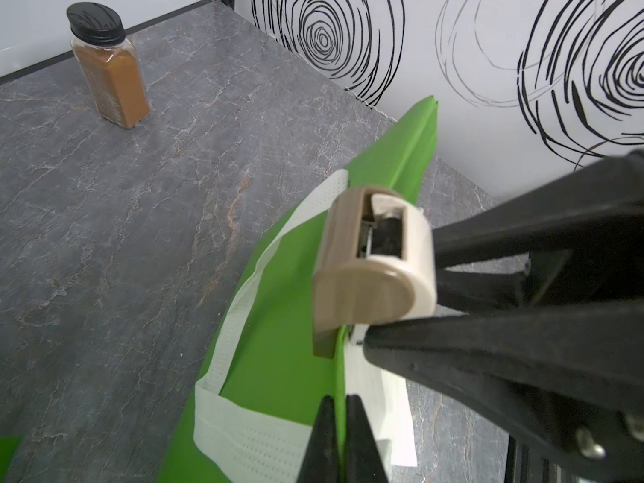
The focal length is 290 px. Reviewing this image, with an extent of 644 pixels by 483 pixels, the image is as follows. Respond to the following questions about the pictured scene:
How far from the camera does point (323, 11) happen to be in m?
0.527

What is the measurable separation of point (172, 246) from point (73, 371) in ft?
0.419

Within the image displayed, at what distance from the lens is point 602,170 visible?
0.078 m

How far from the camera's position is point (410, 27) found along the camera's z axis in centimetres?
47.1

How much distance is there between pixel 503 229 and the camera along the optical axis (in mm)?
83

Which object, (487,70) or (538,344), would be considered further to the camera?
(487,70)

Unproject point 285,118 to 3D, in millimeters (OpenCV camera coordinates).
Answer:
(-55, -180, 458)

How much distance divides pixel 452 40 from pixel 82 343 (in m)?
0.599

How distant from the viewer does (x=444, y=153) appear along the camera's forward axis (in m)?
0.575

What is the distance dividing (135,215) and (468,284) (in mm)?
339

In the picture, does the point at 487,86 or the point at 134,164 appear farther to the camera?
the point at 487,86

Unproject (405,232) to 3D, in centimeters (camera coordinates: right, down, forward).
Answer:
(2.1, -0.2, 7.2)

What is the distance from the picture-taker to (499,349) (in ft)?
0.208

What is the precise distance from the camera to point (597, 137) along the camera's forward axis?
17.08 inches

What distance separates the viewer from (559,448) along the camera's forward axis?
7.8 cm

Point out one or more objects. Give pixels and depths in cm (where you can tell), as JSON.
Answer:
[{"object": "stapler", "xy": [370, 273], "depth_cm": 6.7}, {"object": "receipt", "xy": [381, 402]}]

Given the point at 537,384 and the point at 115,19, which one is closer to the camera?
the point at 537,384

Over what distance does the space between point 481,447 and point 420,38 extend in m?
0.560
